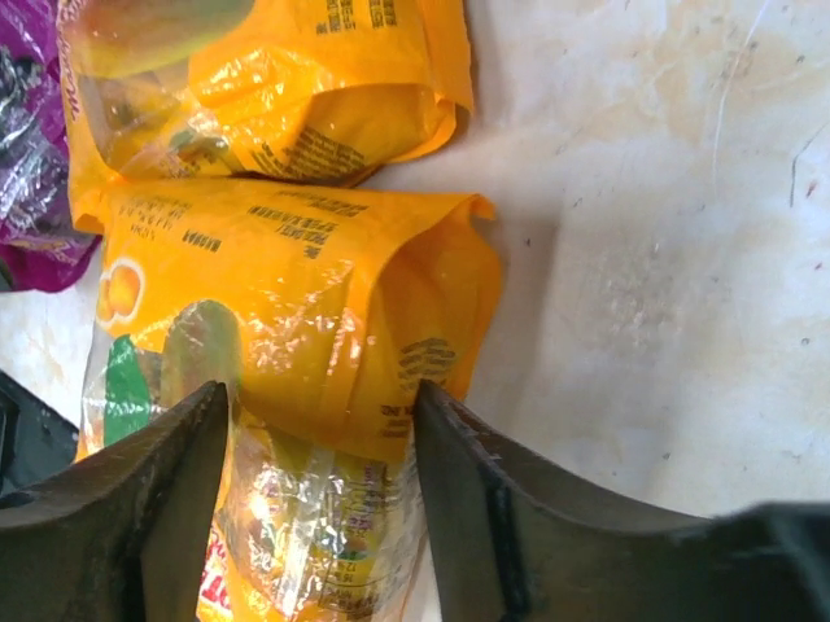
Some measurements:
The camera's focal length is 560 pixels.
What's the forward offset of the purple bag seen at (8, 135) from the fingertips along the tool axis in inches?
7.0 in
How far must the arm move sideways so the gripper is aligned with the purple bag in inches?
Left by 6.5 in
